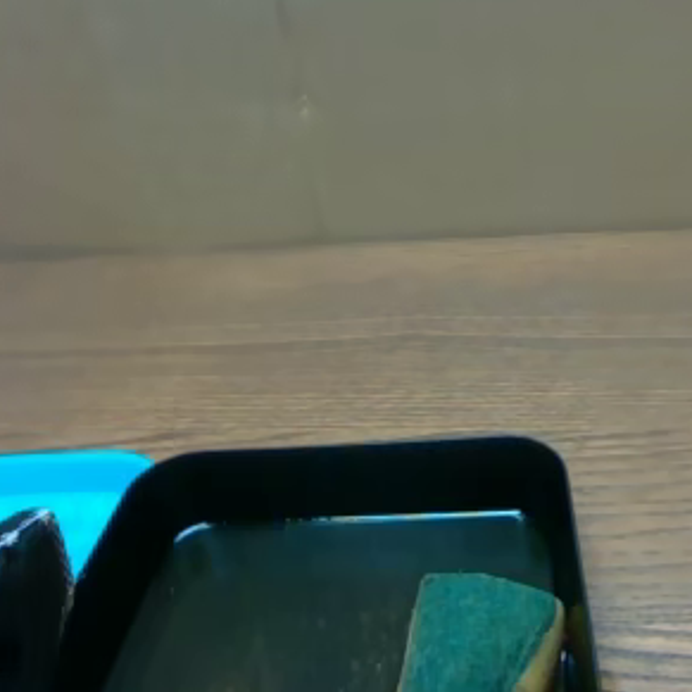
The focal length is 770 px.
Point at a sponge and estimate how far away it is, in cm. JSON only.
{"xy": [483, 628], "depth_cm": 26.1}
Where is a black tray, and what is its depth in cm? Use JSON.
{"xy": [267, 548], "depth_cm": 34.2}
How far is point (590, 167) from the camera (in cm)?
60.3
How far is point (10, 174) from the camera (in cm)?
65.9
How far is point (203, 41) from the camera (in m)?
0.585
